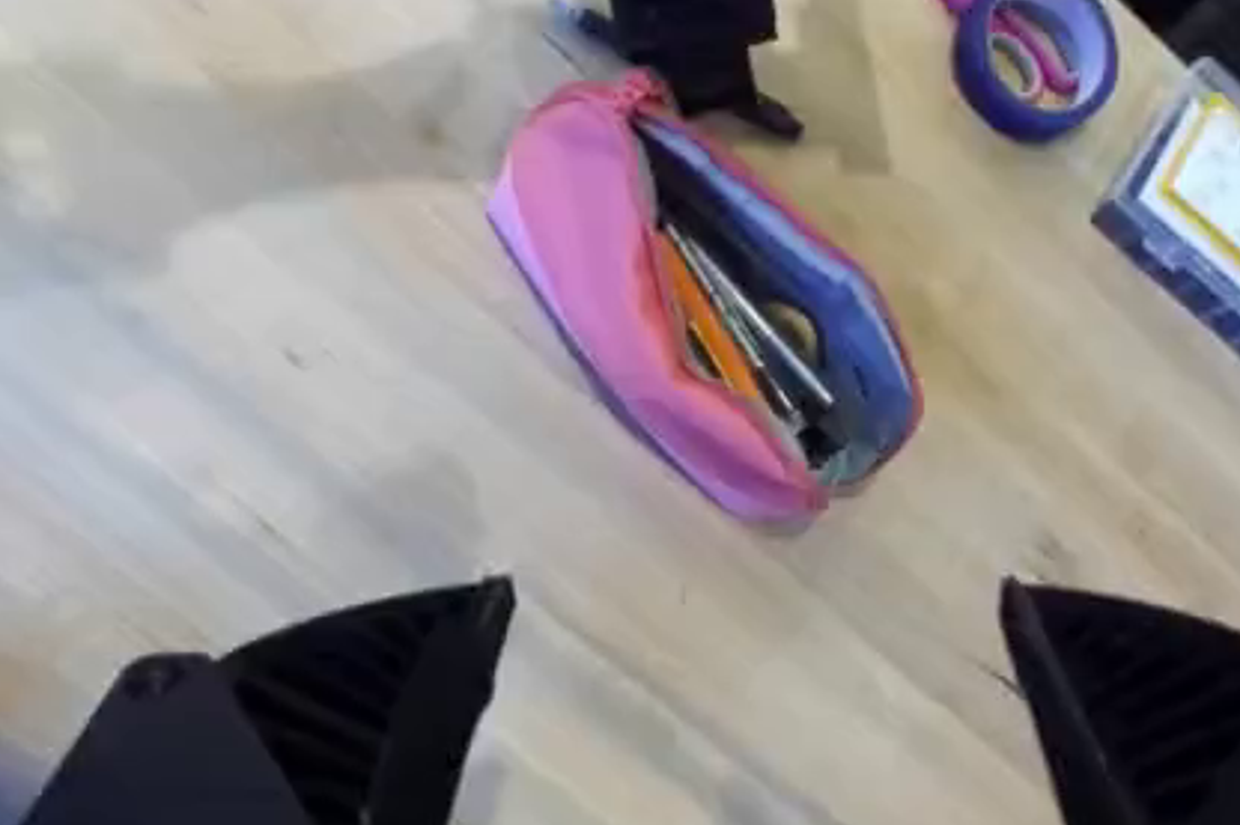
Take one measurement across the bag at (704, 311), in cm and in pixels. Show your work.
True span ≈ 22.5 cm
Endpoints: (515, 136), (874, 467)
Apparent span = √((874 - 515)² + (467 - 136)²) = 488 px
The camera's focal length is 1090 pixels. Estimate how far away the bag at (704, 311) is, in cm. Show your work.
Depth = focal length · true span / apparent span = 1090 · 22.5 / 488 = 50.3 cm
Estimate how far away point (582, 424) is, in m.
0.516
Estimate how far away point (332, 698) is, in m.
0.142
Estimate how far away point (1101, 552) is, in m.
0.602
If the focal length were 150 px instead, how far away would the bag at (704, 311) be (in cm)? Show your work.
Depth = focal length · true span / apparent span = 150 · 22.5 / 488 = 6.9 cm
